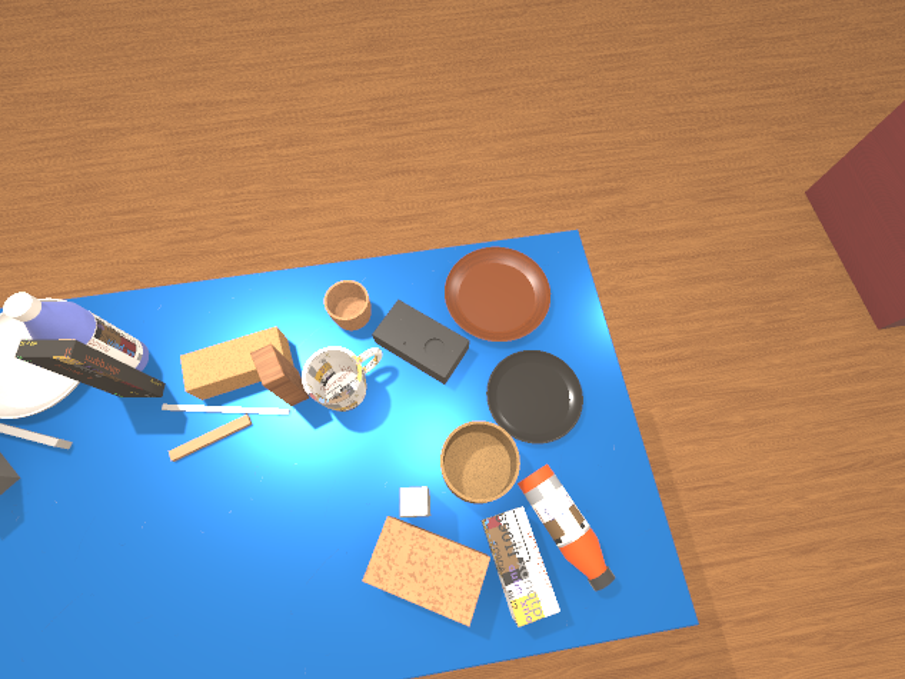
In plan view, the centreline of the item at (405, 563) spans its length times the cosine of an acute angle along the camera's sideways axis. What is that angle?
20°.
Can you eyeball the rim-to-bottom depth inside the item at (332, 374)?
7.3 cm.
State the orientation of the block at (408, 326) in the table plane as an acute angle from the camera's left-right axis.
32°.
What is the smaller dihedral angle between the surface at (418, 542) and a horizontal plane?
0°.
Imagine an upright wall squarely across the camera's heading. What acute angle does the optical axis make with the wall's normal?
68°.
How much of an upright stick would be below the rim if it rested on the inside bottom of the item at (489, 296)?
1.3 cm.
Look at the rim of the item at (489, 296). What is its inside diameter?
15.9 cm.
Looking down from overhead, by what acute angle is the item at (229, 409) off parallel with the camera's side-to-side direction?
2°.
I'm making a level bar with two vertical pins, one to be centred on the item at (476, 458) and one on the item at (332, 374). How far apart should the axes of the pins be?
21.6 cm.
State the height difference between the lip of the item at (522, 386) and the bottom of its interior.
1.1 cm.
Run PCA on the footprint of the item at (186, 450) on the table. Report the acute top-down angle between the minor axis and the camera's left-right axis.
61°.
